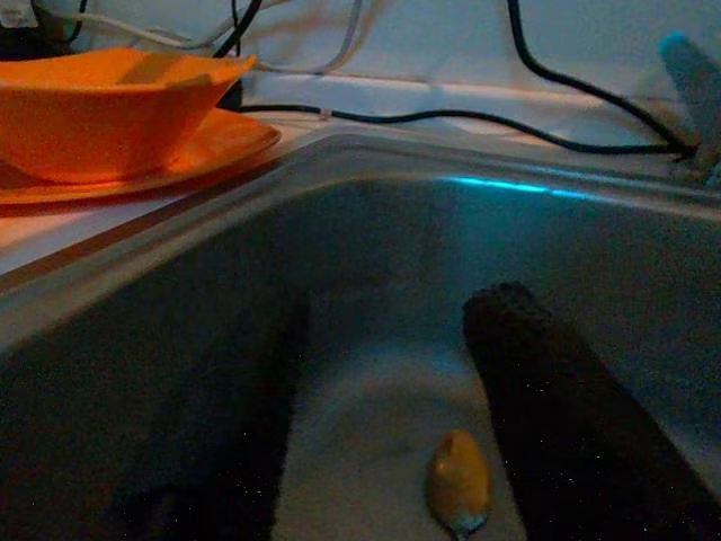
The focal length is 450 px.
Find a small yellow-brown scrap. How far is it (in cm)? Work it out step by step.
Position in the image: (459, 479)
Opposite edges: (425, 485), (491, 485)
Span in the image = 491 - 425 = 66 px
True span: about 4.3 cm
Depth = focal length * true span / span in the image = 450 * 4.3 / 66 = 29.3 cm
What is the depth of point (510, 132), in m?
0.349
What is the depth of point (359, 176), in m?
0.297
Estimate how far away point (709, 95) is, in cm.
23.9
